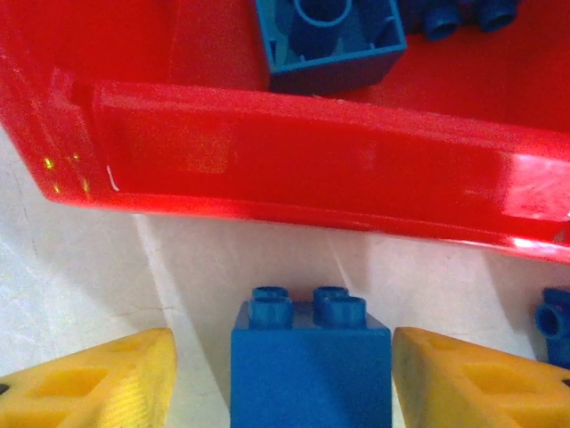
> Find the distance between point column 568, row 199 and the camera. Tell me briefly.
Close to 60 mm.
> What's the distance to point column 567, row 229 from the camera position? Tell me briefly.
I'd estimate 64 mm.
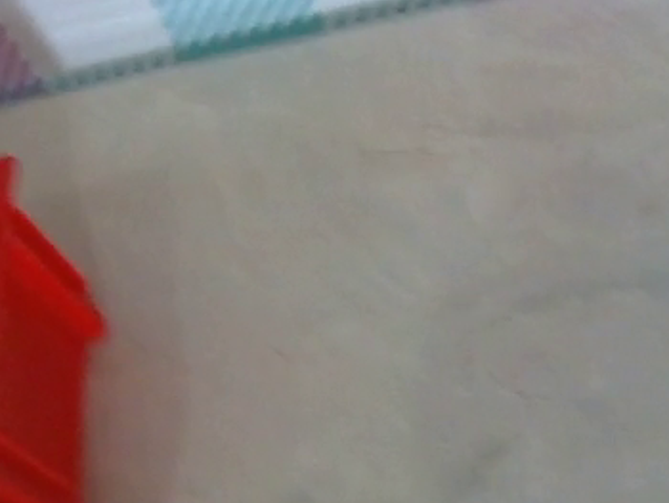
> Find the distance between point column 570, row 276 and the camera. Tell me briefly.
Close to 285 mm.
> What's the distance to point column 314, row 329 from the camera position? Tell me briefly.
I'd estimate 299 mm.
